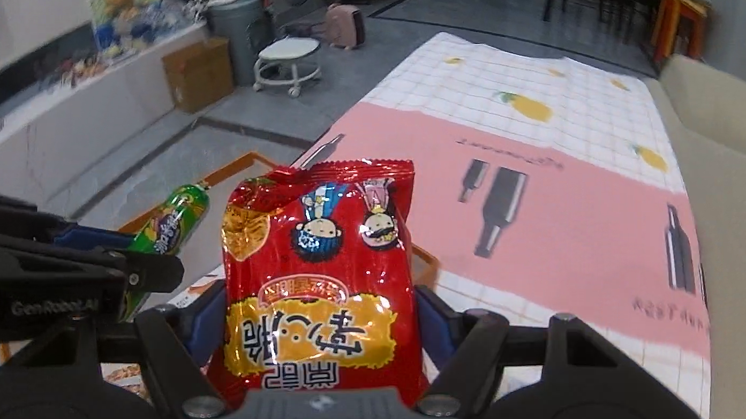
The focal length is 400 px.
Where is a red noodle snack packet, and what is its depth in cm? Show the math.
Position in the image: (321, 264)
Edges: (225, 283), (413, 282)
Apparent size = sqrt((413 - 225)**2 + (283 - 282)**2) = 188 px
Actual size ~ 6.0 cm
Depth = focal length * actual size / apparent size = 400 * 6.0 / 188 = 12.8 cm
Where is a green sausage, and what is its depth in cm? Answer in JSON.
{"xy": [171, 223], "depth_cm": 19.3}
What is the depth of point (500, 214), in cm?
44.0
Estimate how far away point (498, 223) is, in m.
0.430
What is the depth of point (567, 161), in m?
0.506
